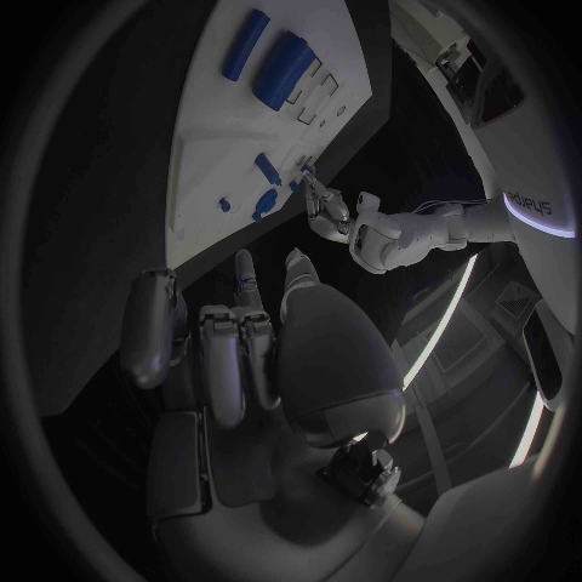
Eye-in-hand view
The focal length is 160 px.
**Question:** From where this photo was taken, how far away is the spot at pixel (189, 210)?
**Answer:** 17.1 centimetres

**Question:** closest to cam between the spot at pixel (412, 326) and the spot at pixel (262, 115)?
**Answer:** the spot at pixel (262, 115)

**Question:** camera to the spot at pixel (401, 336) distance pls
**Answer:** 235.0 centimetres

**Question:** More than 10 centimetres between the camera and the spot at pixel (157, 254)?
**Answer:** yes

